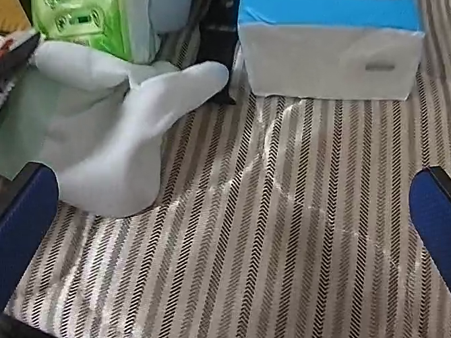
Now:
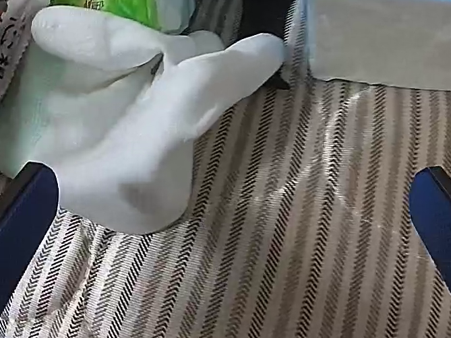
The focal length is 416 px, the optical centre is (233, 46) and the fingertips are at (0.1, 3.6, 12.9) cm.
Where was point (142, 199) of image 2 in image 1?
[122, 190]
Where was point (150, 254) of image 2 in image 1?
[130, 233]
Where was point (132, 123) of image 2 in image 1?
[110, 131]
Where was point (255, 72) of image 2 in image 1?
[201, 89]
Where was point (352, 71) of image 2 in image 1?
[283, 88]
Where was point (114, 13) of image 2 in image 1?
[95, 48]
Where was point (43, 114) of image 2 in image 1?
[43, 131]
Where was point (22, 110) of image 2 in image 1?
[24, 129]
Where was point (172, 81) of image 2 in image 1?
[137, 97]
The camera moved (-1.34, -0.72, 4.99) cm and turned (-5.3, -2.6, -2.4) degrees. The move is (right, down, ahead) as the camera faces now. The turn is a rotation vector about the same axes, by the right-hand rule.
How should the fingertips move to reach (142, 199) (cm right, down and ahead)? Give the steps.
Same point in image 1: (122, 190)
Lens distortion: large, but it mostly cancels out here
Without the rotation = (122, 190) rotated by (5.3, 2.6, 2.4) degrees = (140, 143)
Disparity in y = 143 − 199 = -56 px
Pixels from centre = 143 − 46 = 97 px
Depth = (focal length × move down − pixels from centre × move ahead) / disparity = (416 × (-0.72) − 97 × 4.99) / (-56) = (-299.52 − 484.03) / (-56) = -783.55 / (-56) = 14.0 cm
Right of the camera ≈ -3.3 cm
Down from the camera ≈ 5.5 cm
From the fingertips = (right, down, depth) − fingertips = (-3.3, 5.5, 14.0) − (0.1, 3.6, 12.9) = (-3.4, 1.9, 1.1) cm
If I closed now, would that point be between the fingertips? no
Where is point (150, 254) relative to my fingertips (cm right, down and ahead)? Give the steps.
Same point in image 1: (130, 233)
Lens distortion: large, but it mostly cancels out here
Without the rotation = (130, 233) rotated by (5.3, 2.6, 2.4) degrees = (147, 183)
Disparity in y = 183 − 254 = -71 px
Pixels from centre = 183 − 46 = 137 px
Depth = (focal length × move down − pixels from centre × move ahead) / disparity = (416 × (-0.72) − 137 × 4.99) / (-71) = (-299.52 − 683.63) / (-71) = -983.15 / (-71) = 13.8 cm
Right of the camera ≈ -3.1 cm
Down from the camera ≈ 7.7 cm
From the fingertips = (right, down, depth) − fingertips = (-3.1, 7.7, 13.8) − (0.1, 3.6, 12.9) = (-3.2, 4.1, 0.9) cm
If I closed now, would that point be between the fingertips? no
